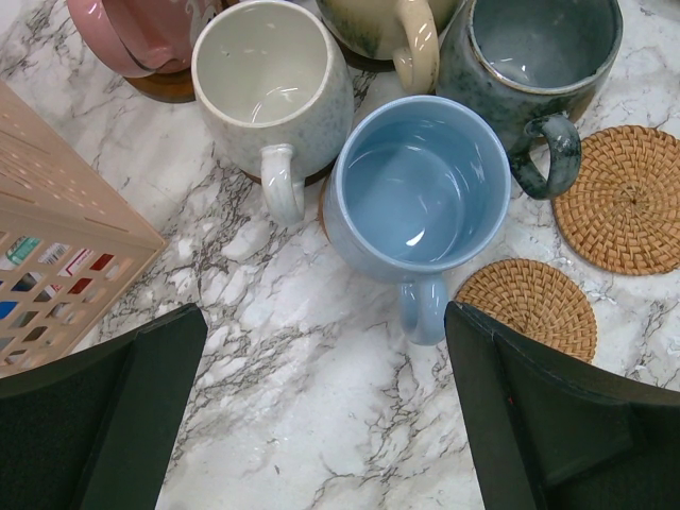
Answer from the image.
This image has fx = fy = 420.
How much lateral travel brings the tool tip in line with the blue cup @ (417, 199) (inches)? Right by 2.4 inches
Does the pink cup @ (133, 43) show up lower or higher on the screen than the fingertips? Higher
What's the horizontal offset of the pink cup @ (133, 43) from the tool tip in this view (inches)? Left by 4.5 inches
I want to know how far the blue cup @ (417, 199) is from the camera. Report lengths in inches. 11.5 inches
